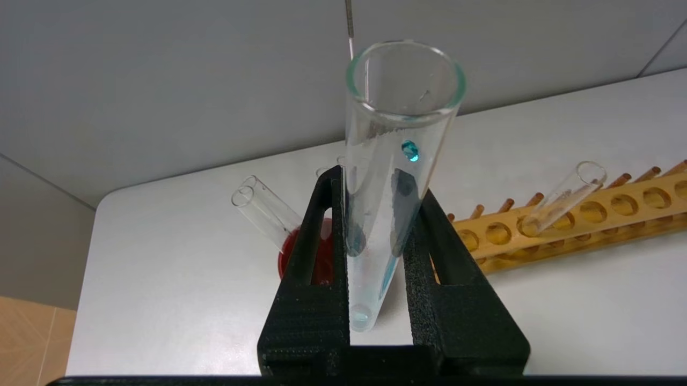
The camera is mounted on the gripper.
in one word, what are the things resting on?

table

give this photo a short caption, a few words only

robot gripper with lab glassware

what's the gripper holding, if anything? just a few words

a clear glass test tube

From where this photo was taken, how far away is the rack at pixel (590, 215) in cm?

31.8

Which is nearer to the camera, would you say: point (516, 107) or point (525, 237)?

point (525, 237)

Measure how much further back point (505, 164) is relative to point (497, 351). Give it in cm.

37.9

